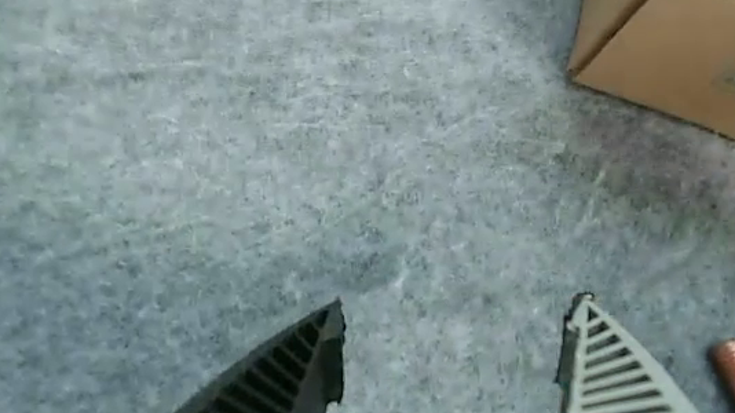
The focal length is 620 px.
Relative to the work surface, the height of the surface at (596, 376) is 3 inches.
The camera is 6 inches above the work surface.
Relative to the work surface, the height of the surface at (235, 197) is 0 inches.
